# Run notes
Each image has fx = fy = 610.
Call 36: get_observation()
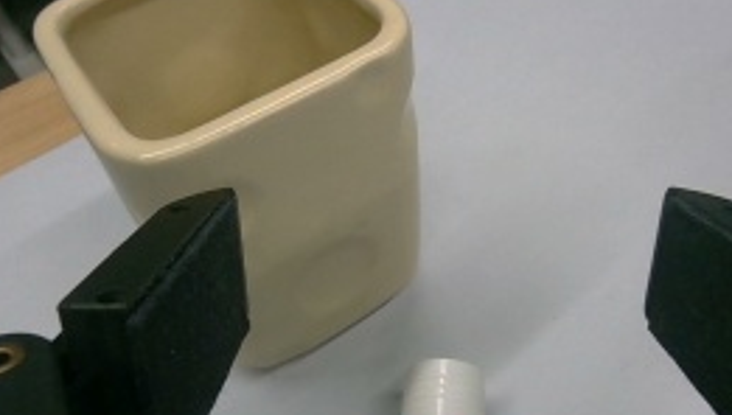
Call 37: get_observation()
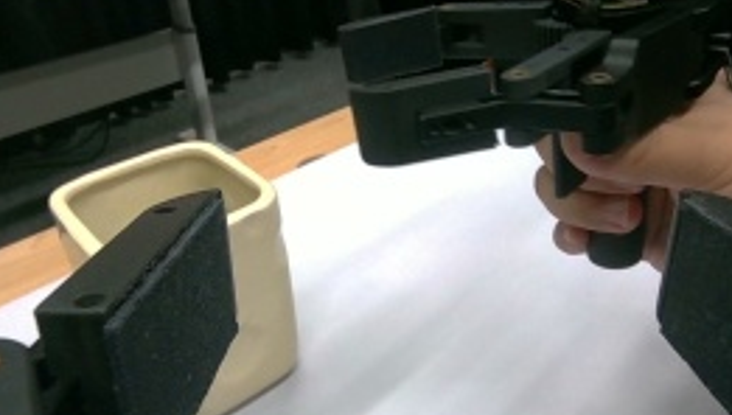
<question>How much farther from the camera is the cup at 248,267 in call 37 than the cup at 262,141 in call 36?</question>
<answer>4.9 inches</answer>
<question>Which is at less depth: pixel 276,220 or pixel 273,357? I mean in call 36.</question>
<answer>pixel 276,220</answer>
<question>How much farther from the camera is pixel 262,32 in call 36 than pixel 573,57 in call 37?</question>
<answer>1.4 inches</answer>
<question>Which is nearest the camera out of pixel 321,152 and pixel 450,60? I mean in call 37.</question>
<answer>pixel 450,60</answer>
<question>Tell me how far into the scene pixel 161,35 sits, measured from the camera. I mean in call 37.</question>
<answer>72.3 inches</answer>
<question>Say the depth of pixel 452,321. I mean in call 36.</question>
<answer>8.6 inches</answer>
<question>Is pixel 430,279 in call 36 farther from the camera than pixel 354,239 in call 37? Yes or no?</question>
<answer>no</answer>
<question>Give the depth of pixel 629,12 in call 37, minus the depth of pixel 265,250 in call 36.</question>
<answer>1.2 inches</answer>
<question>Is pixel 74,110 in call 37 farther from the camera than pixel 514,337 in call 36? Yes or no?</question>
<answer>yes</answer>
